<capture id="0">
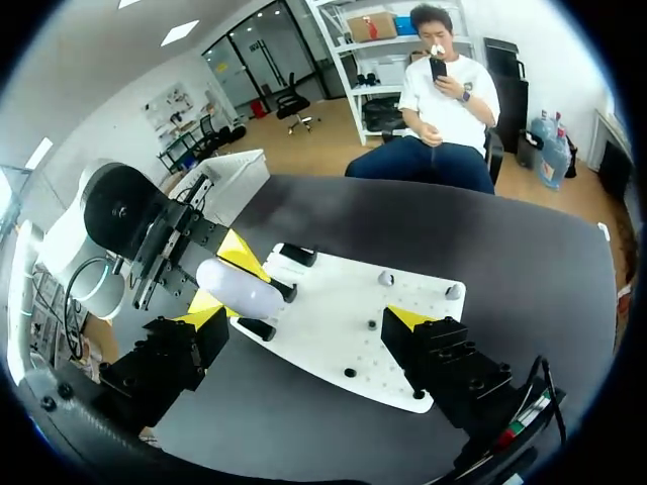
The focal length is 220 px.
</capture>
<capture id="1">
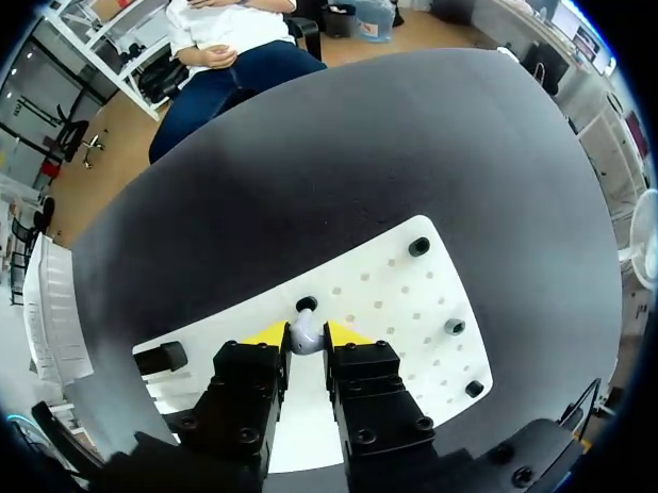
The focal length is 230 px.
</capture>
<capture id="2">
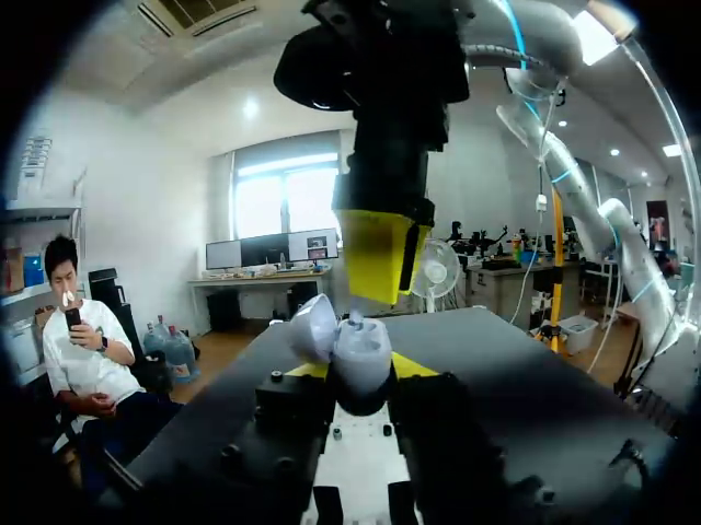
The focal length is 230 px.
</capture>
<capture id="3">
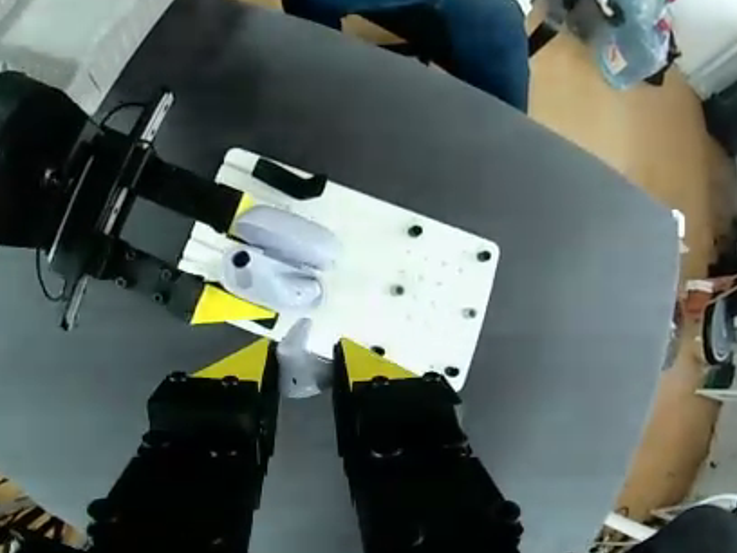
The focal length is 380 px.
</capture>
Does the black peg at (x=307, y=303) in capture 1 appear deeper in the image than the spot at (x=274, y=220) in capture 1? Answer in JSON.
{"value": false}

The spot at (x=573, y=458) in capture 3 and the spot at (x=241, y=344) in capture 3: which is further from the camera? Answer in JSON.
{"value": "spot at (x=573, y=458) in capture 3"}

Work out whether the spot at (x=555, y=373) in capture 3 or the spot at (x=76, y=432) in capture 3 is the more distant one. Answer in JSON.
{"value": "spot at (x=555, y=373) in capture 3"}

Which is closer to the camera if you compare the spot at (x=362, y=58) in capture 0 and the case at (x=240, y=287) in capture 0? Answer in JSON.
{"value": "case at (x=240, y=287) in capture 0"}

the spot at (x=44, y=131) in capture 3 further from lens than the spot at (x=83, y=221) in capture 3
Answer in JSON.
{"value": false}

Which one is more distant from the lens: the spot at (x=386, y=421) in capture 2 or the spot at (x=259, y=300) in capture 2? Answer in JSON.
{"value": "spot at (x=259, y=300) in capture 2"}

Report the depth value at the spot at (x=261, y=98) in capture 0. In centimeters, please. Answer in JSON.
{"value_cm": 371}

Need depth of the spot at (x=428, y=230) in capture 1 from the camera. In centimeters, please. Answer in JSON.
{"value_cm": 14}

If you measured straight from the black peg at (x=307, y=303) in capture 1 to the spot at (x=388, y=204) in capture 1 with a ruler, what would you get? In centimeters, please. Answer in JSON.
{"value_cm": 9}

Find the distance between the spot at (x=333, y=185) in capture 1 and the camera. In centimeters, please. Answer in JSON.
{"value_cm": 16}

